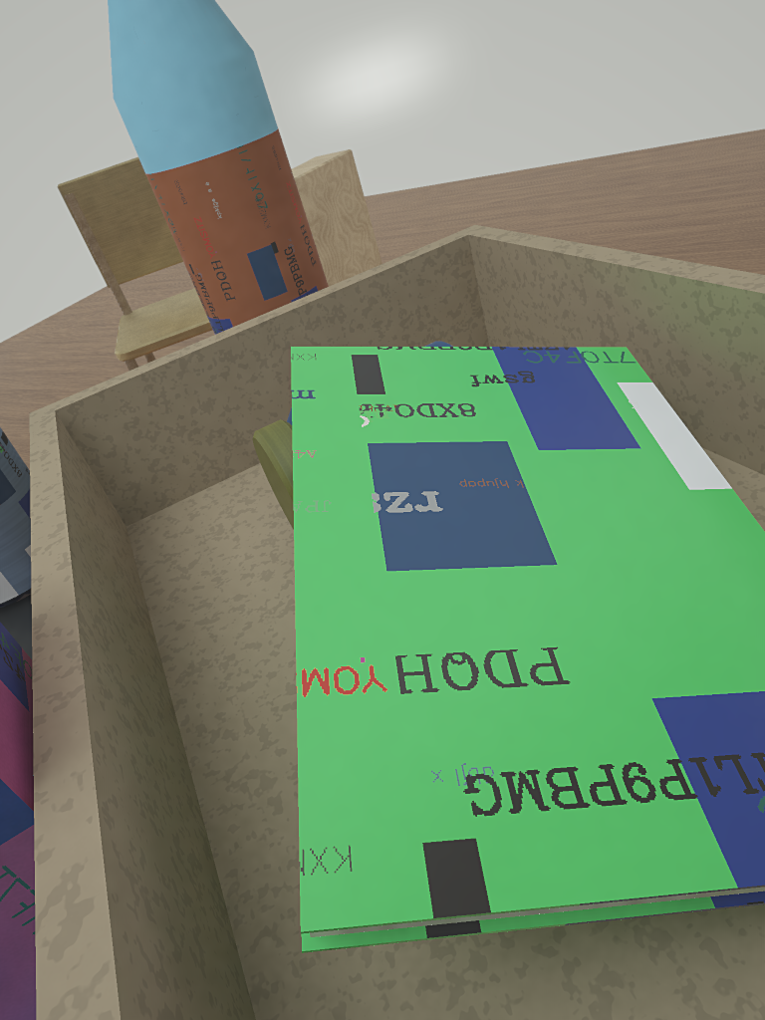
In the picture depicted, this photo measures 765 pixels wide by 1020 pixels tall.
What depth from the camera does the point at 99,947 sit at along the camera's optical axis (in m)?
0.108

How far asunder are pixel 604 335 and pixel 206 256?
0.213 metres

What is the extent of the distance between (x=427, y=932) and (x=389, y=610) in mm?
67

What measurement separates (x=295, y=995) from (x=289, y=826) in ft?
0.142

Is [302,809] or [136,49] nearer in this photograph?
[302,809]

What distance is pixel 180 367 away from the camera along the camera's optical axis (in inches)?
13.43

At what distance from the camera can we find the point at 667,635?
0.536 feet

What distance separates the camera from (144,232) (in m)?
2.043

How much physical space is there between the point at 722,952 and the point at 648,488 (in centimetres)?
11.8

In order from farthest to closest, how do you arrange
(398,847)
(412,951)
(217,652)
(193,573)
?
(193,573) → (217,652) → (412,951) → (398,847)

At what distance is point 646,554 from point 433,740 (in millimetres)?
84

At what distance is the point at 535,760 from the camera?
0.137 m

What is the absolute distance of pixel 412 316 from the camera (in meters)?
0.383

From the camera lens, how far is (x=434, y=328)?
0.392m

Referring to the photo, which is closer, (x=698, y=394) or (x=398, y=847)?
(x=398, y=847)

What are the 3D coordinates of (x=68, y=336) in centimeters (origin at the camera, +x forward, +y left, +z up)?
(406.9, 188.4, 104.2)

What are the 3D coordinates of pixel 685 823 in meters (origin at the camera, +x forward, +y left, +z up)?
(0.130, -0.058, -0.060)

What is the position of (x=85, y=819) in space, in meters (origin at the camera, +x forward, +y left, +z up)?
(0.128, 0.056, -0.058)

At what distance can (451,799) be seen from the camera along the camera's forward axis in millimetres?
130

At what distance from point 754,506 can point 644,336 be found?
0.278 ft

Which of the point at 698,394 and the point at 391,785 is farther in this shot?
the point at 698,394

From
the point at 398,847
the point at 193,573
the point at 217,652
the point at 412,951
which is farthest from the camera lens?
the point at 193,573

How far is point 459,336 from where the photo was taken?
40.2 centimetres
